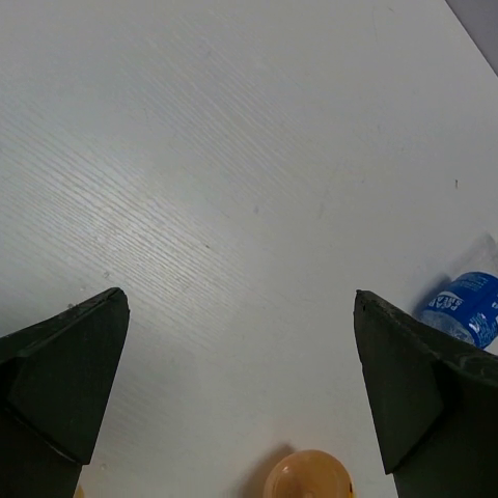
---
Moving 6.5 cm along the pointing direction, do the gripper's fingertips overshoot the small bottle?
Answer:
No
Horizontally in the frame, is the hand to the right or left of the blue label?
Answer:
Left
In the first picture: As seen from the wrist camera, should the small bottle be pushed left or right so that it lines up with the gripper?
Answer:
Left
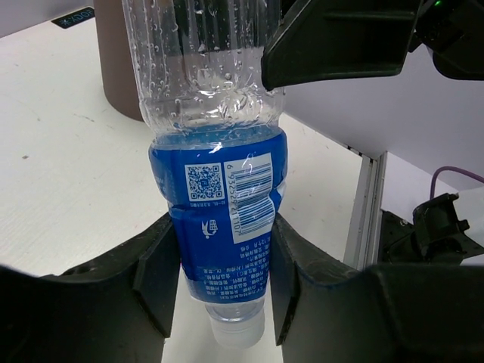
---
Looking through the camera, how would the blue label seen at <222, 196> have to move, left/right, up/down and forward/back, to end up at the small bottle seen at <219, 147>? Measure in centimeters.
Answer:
Left: 0.1 cm, up: 1.8 cm, back: 0.5 cm
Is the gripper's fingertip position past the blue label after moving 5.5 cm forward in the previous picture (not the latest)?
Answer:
No
